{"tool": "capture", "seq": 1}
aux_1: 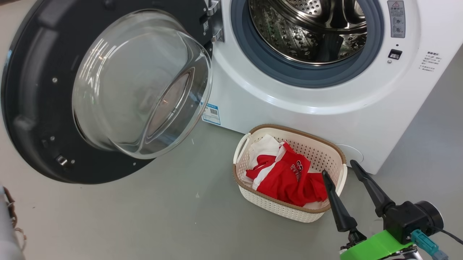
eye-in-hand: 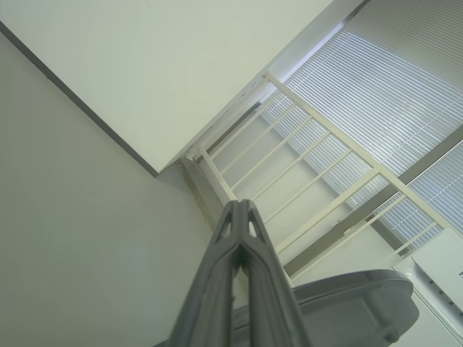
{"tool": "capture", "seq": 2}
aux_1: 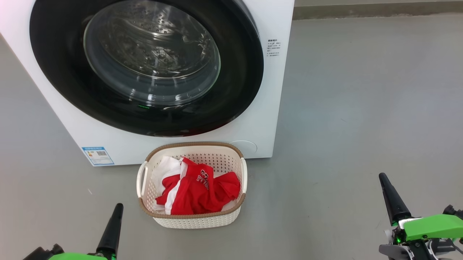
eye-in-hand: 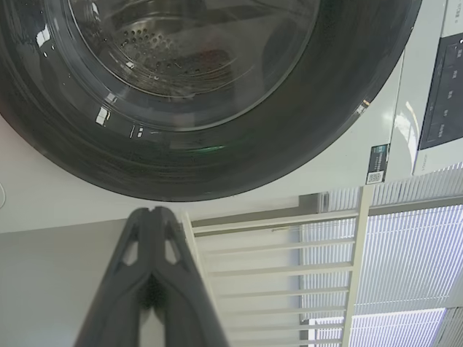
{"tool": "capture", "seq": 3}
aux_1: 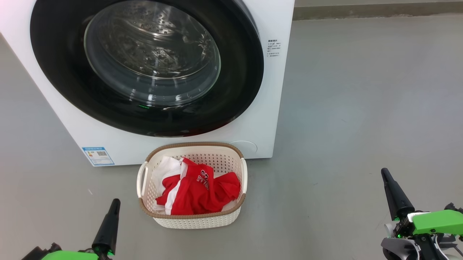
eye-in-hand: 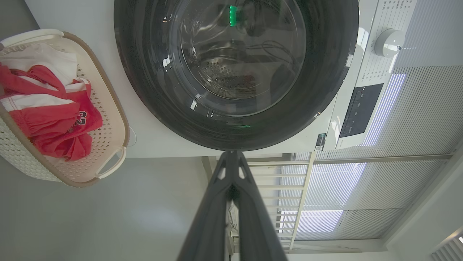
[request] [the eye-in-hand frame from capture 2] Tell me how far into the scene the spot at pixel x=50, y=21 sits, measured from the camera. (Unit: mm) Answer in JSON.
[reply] {"value_mm": 366}
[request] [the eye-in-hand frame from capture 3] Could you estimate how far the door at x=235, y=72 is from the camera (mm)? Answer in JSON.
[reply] {"value_mm": 426}
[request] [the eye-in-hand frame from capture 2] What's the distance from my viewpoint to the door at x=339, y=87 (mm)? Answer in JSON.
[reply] {"value_mm": 407}
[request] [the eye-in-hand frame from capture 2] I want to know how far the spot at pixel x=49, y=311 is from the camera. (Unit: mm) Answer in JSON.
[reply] {"value_mm": 777}
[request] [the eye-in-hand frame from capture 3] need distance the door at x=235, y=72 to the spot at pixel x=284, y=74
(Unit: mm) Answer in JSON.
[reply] {"value_mm": 115}
